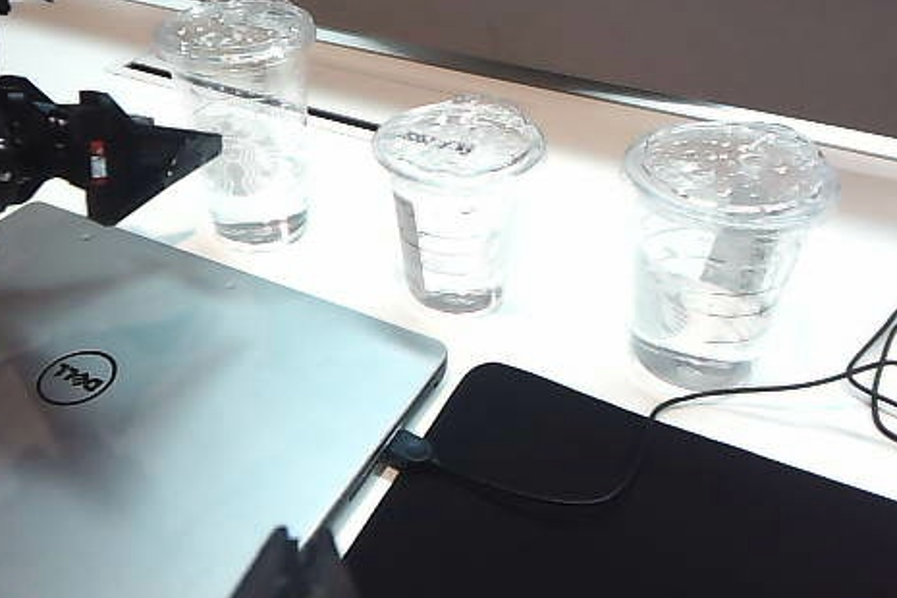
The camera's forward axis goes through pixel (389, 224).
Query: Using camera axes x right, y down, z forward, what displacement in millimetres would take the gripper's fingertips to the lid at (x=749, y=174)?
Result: 179, -61, 321
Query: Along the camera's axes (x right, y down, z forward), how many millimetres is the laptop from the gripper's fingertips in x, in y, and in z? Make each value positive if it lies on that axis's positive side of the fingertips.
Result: -146, 61, 335
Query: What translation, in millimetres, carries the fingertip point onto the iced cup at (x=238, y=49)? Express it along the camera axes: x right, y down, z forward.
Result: -77, -138, 406
